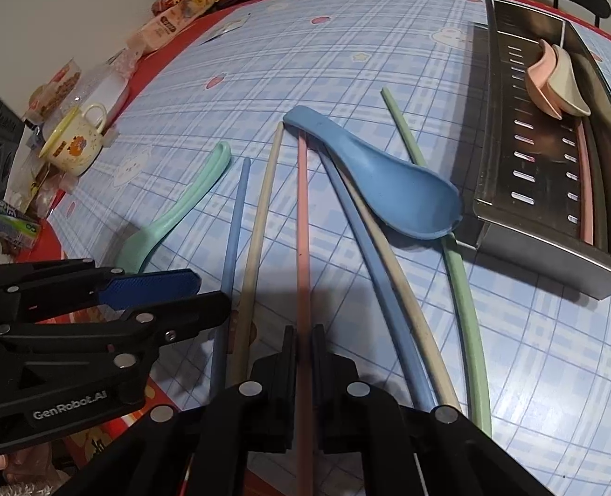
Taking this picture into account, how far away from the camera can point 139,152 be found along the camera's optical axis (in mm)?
280

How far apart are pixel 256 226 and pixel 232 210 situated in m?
0.03

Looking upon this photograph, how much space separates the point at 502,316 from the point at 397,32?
280 millimetres

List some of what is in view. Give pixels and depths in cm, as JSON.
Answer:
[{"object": "cream mug", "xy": [75, 141], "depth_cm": 29.7}, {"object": "metal utensil tray", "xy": [546, 257], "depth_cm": 8.7}, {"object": "checked blue mat", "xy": [397, 44], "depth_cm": 21.2}, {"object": "pink chopstick", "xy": [301, 229], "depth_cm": 15.6}]

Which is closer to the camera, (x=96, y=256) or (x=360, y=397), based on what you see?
(x=360, y=397)

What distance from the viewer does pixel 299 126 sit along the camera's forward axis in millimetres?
178

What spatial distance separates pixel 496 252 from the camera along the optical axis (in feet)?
0.36

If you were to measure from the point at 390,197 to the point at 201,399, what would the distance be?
0.15 metres

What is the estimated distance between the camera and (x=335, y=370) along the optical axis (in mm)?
90

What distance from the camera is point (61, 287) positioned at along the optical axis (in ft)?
0.33

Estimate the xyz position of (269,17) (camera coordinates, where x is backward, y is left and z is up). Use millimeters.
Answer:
(-355, 57, 379)

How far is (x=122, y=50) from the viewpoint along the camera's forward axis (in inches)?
18.19

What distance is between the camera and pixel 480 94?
15.7 centimetres

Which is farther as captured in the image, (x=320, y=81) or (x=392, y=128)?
(x=320, y=81)

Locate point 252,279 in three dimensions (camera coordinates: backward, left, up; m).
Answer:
(-0.154, 0.029, -0.017)

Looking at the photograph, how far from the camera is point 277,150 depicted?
0.19 metres

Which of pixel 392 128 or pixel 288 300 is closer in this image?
pixel 288 300

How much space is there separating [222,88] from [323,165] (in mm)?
190
